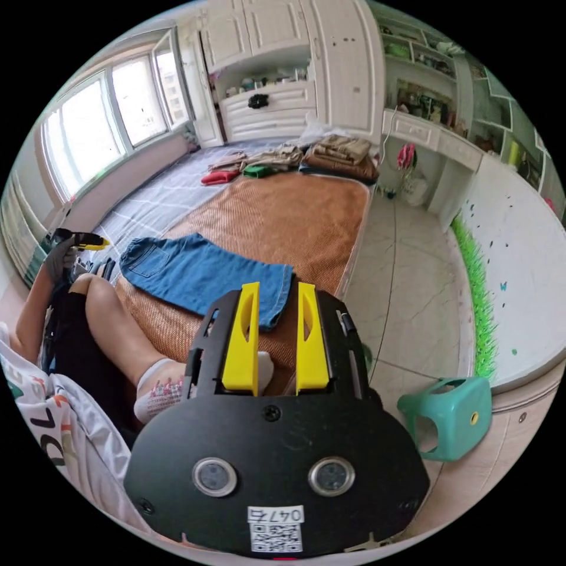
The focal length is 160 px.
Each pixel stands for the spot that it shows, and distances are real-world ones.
(1) What is the distance between the point at (267, 146) and the point at (310, 237), measured point to point?
Solution: 138.9 centimetres
(2) If I'm looking through this camera, how far away is the point at (310, 237)?
Solution: 44.2 centimetres
(3) Which of the point at (247, 146) and the point at (359, 289) is at the front, depth-wise?
Solution: the point at (359, 289)
